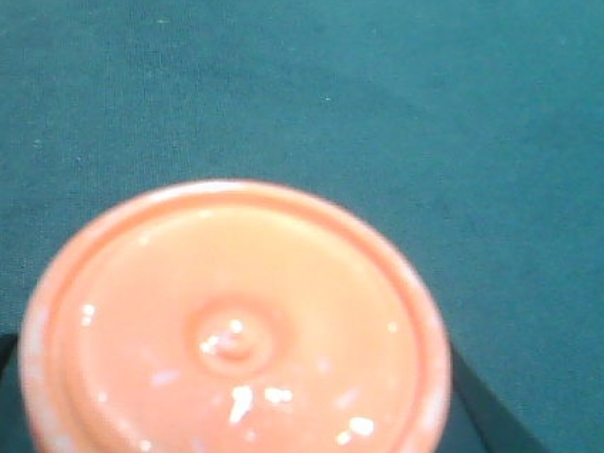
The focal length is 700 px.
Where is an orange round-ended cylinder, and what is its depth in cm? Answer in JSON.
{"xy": [237, 363], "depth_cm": 7.9}
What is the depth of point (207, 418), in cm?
7.4
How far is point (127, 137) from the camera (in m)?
0.556
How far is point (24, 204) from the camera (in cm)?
50.8
